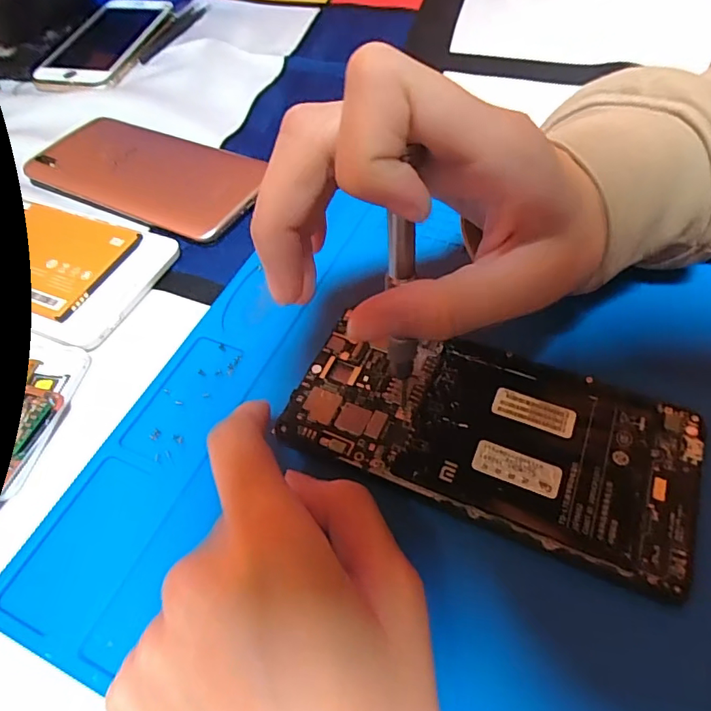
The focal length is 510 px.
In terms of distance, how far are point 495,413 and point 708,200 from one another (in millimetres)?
115

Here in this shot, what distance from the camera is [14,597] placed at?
0.171 m

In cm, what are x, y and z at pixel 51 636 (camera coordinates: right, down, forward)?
(-9.8, 9.1, 16.4)

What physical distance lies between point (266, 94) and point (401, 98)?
29.4 centimetres

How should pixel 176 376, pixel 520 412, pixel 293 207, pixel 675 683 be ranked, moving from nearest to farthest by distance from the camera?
pixel 293 207 < pixel 675 683 < pixel 520 412 < pixel 176 376

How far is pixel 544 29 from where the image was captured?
0.486 metres

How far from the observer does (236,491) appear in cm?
12.7

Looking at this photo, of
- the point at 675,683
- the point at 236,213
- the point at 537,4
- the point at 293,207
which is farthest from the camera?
the point at 537,4

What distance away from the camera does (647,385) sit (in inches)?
7.97

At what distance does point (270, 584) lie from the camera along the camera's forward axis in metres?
0.111

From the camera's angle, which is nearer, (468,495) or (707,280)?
(468,495)

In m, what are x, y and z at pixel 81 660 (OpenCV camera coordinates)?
(-0.086, 0.095, 0.159)

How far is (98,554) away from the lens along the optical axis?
0.590ft

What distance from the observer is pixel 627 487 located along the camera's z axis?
17.8 centimetres

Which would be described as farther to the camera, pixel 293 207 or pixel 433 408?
pixel 433 408

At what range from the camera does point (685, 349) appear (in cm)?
21.4

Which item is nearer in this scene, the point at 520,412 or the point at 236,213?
the point at 520,412

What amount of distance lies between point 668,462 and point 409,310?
116 millimetres

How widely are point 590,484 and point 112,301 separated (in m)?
0.227

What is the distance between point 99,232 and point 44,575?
0.182 m

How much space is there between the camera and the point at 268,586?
4.36 inches

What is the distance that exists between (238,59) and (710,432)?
402 millimetres

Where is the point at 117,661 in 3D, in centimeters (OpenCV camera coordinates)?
(-7.4, 9.6, 15.9)
